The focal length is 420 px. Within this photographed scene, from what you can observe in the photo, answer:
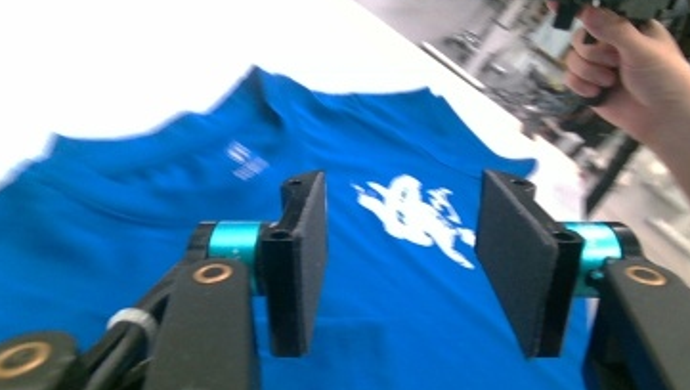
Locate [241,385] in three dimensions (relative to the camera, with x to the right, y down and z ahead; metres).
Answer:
(-0.012, 0.022, 0.049)

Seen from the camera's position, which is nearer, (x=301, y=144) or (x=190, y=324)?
(x=190, y=324)

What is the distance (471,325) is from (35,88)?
23.6 centimetres

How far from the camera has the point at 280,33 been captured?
35.4 centimetres

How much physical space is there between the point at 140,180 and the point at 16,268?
0.055 metres

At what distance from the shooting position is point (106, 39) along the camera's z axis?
245mm

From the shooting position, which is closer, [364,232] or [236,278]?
[236,278]

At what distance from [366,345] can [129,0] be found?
0.270 m

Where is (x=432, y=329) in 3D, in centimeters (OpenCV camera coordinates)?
(4.2, 6.5, 19.6)

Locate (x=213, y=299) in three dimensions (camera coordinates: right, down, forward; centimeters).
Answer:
(-2.0, 1.6, 6.5)

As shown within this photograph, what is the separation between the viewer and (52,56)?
0.710 ft

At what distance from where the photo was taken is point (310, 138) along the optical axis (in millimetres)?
256

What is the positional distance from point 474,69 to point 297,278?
2.961 meters

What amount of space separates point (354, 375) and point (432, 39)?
2.912m

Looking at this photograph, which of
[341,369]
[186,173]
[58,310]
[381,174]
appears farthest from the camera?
[381,174]

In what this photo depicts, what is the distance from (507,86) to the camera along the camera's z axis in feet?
9.039

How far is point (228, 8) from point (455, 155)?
0.219 m

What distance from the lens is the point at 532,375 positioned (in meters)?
0.202

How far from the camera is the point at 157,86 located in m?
0.235

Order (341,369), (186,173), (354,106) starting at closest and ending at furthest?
(341,369)
(186,173)
(354,106)

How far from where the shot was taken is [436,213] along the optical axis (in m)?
0.263

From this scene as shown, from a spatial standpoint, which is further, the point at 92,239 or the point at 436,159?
the point at 436,159

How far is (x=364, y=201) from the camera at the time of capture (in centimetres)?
23.9
